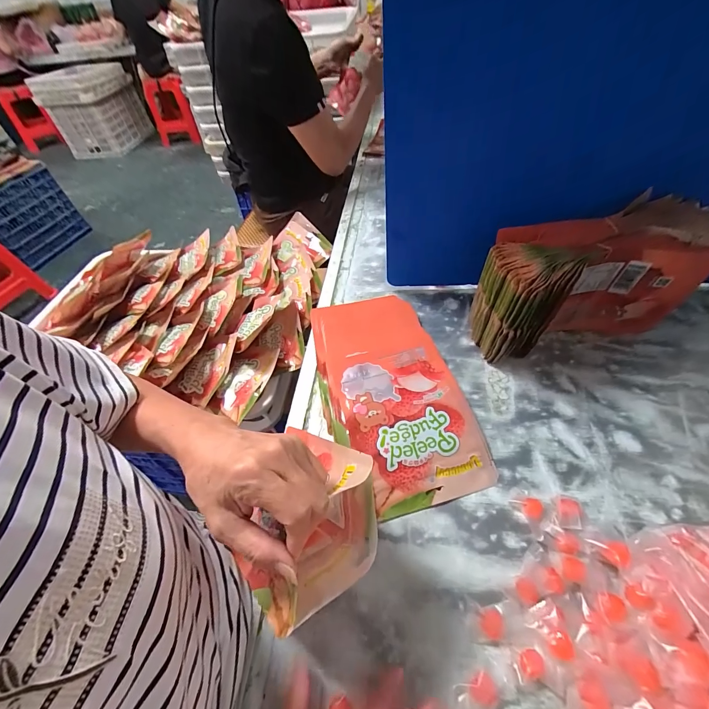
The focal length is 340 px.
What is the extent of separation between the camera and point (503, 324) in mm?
454

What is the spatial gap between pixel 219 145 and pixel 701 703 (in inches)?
69.84

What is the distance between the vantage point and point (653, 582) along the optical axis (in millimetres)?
311

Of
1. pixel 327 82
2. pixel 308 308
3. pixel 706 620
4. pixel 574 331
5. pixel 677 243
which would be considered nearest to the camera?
pixel 706 620

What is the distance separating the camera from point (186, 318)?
71.6 centimetres

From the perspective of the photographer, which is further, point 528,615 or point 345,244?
point 345,244

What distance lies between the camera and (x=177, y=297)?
0.754 meters

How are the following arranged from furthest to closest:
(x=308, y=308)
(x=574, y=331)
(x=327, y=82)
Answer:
1. (x=327, y=82)
2. (x=308, y=308)
3. (x=574, y=331)

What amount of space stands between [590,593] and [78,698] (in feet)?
1.293

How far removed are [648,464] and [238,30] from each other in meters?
0.977

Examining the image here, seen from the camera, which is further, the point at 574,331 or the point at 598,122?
the point at 574,331

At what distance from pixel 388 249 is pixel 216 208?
86.67 inches

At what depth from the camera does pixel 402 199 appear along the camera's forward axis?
39.8 cm

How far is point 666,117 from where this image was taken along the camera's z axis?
0.335 metres

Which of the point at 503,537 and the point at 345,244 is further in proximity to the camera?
the point at 345,244

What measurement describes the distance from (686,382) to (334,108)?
3.835ft

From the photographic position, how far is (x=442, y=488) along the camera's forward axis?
400 mm

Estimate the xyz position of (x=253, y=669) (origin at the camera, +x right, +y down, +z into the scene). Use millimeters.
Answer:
(-94, 294, 318)

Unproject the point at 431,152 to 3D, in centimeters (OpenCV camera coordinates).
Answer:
(6.7, -17.7, 29.7)

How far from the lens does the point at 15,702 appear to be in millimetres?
151

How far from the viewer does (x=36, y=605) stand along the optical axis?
161 millimetres

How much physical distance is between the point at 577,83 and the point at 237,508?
0.387 meters

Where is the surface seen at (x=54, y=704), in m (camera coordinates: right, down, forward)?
(-0.141, 0.164, 0.160)
